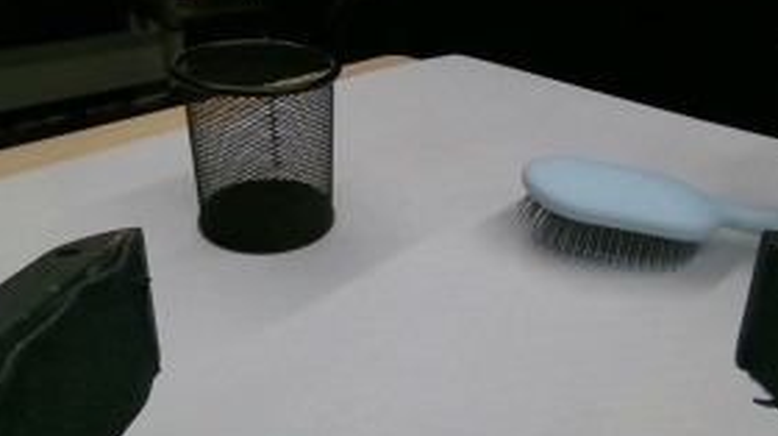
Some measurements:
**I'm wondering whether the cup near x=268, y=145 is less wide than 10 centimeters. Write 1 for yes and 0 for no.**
1

